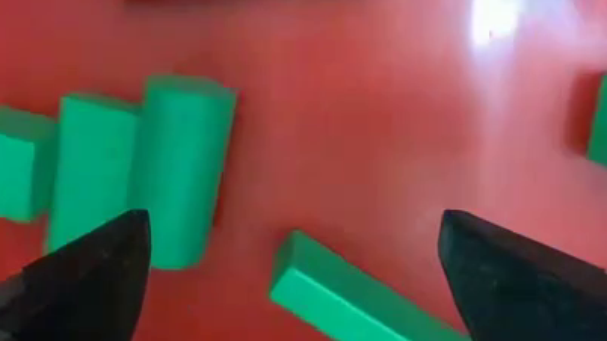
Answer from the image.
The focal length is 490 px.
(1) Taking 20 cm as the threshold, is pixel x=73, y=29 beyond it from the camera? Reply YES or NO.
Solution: NO.
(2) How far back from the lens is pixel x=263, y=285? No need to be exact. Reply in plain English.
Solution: Estimated at 19 cm.
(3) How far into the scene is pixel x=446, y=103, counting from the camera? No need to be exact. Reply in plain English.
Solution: Around 17 cm.
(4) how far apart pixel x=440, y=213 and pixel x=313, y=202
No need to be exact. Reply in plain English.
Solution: Roughly 5 cm.
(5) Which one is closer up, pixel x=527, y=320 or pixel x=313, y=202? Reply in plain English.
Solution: pixel x=527, y=320
